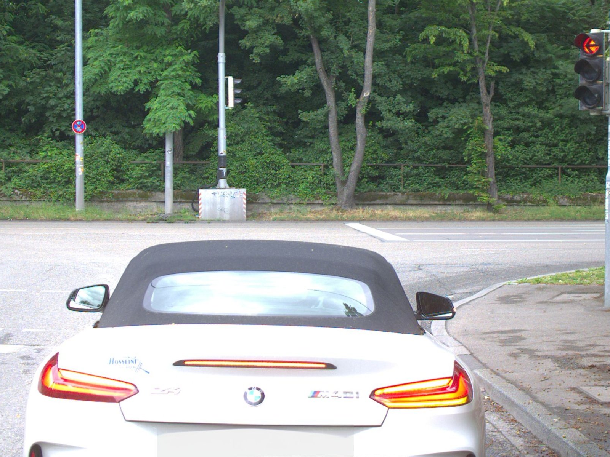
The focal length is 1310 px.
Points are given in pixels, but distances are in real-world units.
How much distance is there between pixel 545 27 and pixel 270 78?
9234 mm

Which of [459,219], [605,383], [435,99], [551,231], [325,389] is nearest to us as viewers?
[325,389]

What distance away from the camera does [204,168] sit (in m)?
41.8

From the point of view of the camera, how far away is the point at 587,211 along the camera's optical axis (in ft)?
131

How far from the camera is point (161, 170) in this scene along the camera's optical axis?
41107 millimetres

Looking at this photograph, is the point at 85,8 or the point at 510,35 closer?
the point at 510,35

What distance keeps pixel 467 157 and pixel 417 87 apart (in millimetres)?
2830

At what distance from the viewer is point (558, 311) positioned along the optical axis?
50.7ft

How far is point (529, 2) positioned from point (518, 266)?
68.0 feet

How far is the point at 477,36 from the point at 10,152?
48.8ft

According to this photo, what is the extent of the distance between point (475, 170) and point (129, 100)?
11.4 m

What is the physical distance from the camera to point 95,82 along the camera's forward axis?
40.9 metres

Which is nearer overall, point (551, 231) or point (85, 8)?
point (551, 231)

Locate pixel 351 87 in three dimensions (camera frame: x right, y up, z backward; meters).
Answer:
(1.51, 4.58, -42.77)

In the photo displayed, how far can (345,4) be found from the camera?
41102 millimetres

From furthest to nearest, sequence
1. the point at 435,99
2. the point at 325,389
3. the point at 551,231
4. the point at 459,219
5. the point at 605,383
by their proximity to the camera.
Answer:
the point at 435,99 > the point at 459,219 > the point at 551,231 > the point at 605,383 > the point at 325,389

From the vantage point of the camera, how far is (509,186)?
4116 centimetres

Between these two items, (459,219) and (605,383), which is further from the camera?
(459,219)

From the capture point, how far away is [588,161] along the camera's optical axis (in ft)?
136

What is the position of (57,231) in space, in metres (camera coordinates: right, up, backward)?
(-6.32, -0.08, -33.32)

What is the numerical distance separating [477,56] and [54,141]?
538 inches

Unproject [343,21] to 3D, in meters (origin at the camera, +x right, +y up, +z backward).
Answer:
(1.17, 6.31, -40.05)

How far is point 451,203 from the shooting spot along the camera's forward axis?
40.9 m
